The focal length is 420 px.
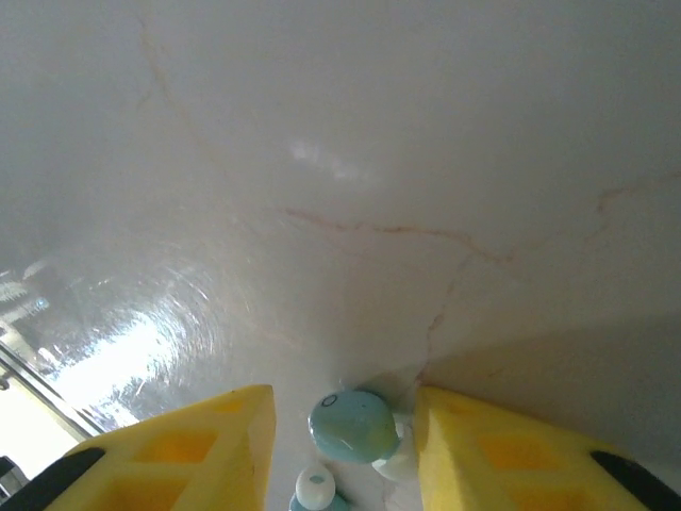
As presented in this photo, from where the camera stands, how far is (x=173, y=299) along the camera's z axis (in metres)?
0.127

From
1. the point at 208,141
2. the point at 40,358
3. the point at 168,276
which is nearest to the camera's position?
the point at 208,141

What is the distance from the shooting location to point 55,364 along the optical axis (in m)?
0.242

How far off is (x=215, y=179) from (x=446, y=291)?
5.3 cm

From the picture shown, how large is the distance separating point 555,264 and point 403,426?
0.057 meters

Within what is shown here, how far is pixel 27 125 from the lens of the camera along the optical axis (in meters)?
0.120

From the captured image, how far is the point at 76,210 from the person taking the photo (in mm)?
131

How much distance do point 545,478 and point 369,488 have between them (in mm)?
79

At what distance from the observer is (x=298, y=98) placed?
6.9 centimetres

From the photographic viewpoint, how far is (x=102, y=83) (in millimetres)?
93

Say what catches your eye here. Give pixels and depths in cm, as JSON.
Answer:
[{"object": "light blue earbud", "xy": [351, 426], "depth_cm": 9.0}]

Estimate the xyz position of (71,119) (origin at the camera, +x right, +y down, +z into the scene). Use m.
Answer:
(-0.069, -0.035, 0.107)

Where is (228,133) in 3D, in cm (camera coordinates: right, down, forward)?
(-2.1, -2.4, 8.1)

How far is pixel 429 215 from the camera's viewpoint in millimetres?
68

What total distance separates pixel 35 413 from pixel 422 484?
15.61 inches

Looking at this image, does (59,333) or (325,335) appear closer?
(325,335)

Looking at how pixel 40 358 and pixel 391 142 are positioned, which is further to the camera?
pixel 40 358

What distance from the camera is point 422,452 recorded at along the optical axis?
0.280 feet
